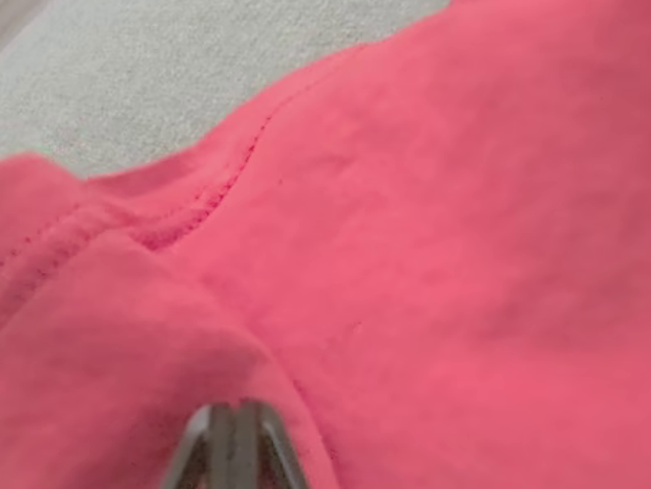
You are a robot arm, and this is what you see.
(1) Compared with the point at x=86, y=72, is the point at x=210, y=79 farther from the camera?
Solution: No
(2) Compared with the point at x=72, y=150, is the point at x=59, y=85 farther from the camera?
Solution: Yes
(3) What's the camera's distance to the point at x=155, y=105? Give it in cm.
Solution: I'd say 26.6 centimetres.
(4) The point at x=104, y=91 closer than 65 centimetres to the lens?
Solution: Yes
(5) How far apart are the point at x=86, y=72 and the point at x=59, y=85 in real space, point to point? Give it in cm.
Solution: About 1.8 centimetres.
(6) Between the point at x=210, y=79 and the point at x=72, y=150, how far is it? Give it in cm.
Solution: 6.4 centimetres
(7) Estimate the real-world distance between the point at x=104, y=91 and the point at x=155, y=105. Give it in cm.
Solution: Estimated: 4.8 centimetres.
